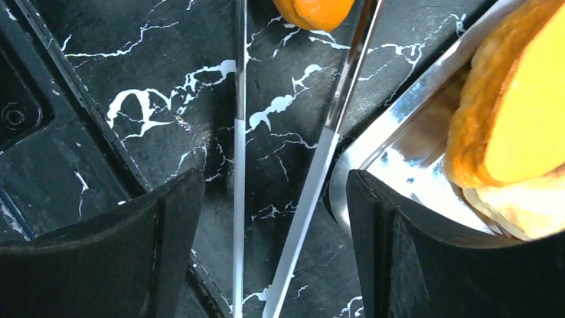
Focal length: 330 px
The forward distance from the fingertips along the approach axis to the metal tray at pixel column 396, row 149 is 1.4 inches.
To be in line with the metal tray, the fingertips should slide 2.8 inches to the right.
